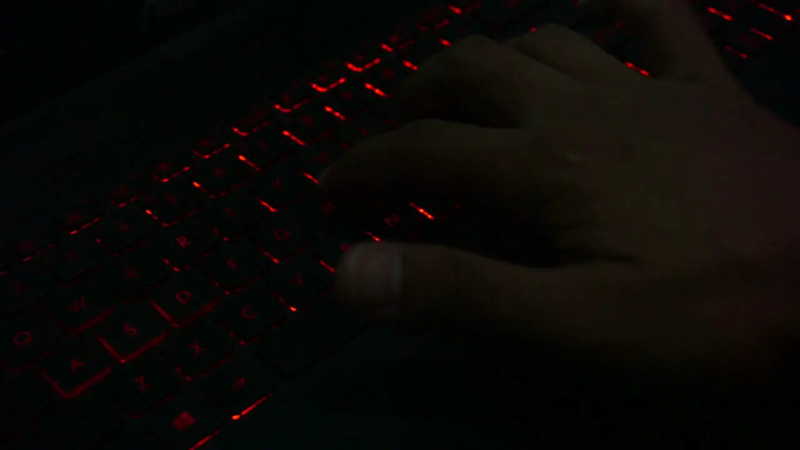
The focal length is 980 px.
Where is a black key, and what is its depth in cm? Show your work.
Pixel: (308, 336)
Opposite edges: (265, 359), (351, 314)
Apparent size = sqrt((351 - 265)^2 + (359 - 314)^2) = 97 px
Physical size ≈ 2.8 cm
Distance from the camera = focal length * physical size / apparent size = 980 * 2.8 / 97 = 28.3 cm
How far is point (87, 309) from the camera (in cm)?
28.5
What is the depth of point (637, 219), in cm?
26.1
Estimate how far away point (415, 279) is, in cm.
24.2
